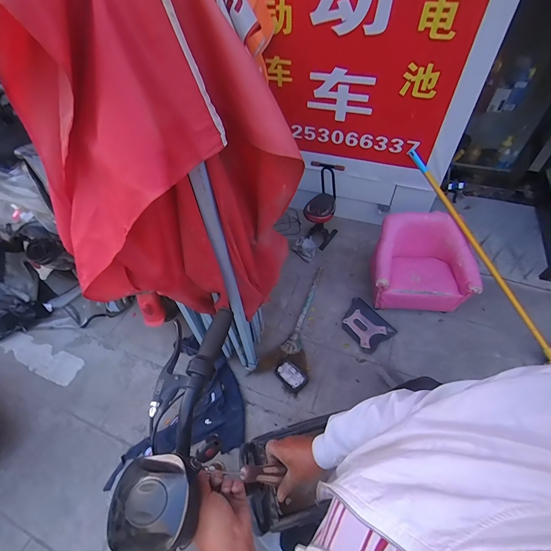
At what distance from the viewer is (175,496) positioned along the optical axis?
1.344 feet

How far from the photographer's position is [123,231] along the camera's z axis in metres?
0.52

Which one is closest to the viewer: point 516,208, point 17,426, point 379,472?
point 379,472

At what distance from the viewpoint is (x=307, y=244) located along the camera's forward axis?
1.94m

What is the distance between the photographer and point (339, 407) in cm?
140.9

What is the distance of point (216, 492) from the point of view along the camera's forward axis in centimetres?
41.4

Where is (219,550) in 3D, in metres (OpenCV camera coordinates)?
(-0.066, 0.325, 0.349)

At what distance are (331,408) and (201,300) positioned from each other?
85.9 cm

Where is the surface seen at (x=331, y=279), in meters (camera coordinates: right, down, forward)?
(0.351, 0.022, 1.851)

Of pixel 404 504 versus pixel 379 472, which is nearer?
pixel 404 504

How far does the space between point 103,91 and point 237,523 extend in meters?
0.60

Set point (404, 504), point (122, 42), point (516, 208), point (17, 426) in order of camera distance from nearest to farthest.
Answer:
point (404, 504) < point (122, 42) < point (17, 426) < point (516, 208)

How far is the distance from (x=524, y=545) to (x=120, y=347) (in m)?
1.81

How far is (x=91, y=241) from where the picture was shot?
23.61 inches

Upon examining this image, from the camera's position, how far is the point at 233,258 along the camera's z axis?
0.83 m

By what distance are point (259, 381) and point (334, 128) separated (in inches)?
56.85

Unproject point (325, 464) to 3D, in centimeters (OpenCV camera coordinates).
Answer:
(8.4, 31.5, 49.3)

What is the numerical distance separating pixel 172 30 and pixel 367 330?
152.1cm

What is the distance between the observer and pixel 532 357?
5.070ft

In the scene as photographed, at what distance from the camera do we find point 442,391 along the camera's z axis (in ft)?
1.28

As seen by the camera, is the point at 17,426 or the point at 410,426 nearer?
the point at 410,426

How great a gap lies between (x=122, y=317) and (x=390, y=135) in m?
1.86

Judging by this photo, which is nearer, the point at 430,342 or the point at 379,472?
the point at 379,472
